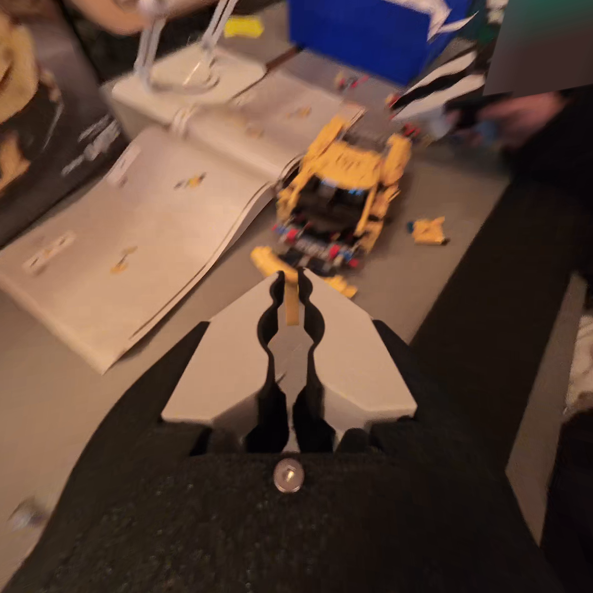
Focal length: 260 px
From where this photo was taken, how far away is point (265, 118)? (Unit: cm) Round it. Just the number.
41
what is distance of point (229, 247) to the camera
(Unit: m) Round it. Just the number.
0.30
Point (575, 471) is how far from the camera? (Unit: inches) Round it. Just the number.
8
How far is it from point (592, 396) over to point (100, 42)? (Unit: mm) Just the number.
2755
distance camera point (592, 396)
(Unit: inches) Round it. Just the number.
9
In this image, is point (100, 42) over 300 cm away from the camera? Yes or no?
No.
